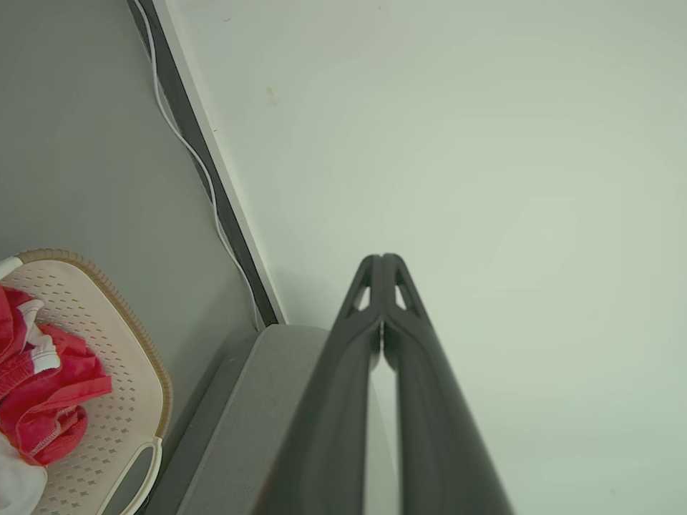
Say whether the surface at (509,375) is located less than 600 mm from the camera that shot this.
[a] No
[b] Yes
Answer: [a]
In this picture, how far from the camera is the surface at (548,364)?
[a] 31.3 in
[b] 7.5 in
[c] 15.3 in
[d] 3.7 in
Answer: [a]
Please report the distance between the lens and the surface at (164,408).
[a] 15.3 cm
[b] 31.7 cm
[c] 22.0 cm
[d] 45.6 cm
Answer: [d]
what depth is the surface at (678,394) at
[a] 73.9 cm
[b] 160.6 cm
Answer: [a]
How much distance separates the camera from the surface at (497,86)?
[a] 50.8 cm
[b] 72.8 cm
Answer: [a]
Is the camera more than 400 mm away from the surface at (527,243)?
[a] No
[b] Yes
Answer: [b]
